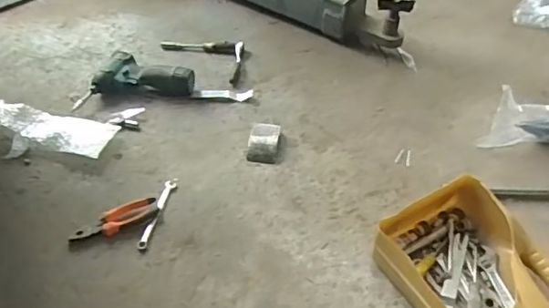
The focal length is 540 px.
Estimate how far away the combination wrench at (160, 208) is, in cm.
95.6
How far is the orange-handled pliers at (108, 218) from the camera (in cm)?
94.0
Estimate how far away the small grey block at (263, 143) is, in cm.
108.3
